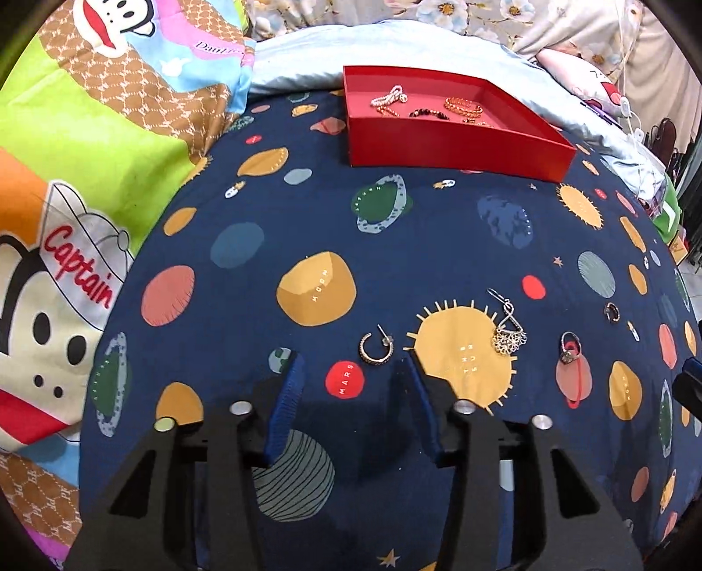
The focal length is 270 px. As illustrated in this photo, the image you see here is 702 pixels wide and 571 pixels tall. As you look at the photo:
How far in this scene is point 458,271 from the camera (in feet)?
0.53

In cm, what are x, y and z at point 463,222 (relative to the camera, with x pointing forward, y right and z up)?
(18.3, 8.3, 4.6)

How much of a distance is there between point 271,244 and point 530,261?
185 mm

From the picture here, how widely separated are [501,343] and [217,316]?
16.6cm

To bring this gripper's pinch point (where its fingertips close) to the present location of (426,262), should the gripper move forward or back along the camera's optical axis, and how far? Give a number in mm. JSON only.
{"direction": "forward", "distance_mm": 34}

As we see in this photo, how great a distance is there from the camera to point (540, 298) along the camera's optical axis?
0.491 ft

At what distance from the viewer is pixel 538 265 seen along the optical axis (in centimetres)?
16.4

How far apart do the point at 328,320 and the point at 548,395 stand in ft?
0.45

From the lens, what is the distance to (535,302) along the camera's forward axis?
148mm

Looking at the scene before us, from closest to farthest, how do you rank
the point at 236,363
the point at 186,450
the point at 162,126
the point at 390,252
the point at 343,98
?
the point at 186,450 < the point at 236,363 < the point at 390,252 < the point at 162,126 < the point at 343,98

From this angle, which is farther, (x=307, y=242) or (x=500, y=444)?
(x=307, y=242)

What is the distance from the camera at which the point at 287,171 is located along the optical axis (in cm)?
22.2

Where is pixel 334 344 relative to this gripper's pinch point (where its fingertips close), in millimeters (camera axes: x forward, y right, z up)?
(8, -8, 4)

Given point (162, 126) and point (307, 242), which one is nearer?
point (307, 242)

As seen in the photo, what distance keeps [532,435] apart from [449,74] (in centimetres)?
46.4

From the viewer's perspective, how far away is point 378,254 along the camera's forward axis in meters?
0.17

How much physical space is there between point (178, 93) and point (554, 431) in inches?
19.65

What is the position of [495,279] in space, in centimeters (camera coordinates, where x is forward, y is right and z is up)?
(15.8, 9.4, 0.4)

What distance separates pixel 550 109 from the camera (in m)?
0.33

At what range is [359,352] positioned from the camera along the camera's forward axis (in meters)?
0.14

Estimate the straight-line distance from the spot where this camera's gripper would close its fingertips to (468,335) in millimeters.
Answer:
66

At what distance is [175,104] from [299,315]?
0.34 meters

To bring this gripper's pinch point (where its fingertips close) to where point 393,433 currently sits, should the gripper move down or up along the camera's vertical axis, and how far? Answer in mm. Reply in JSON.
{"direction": "down", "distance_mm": 35}

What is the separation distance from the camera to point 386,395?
12.3 centimetres

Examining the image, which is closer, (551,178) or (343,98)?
(551,178)

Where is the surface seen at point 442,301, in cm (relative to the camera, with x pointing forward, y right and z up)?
(15.0, 5.3, -0.9)

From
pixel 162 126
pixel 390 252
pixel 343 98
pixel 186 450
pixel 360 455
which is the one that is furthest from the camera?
pixel 343 98
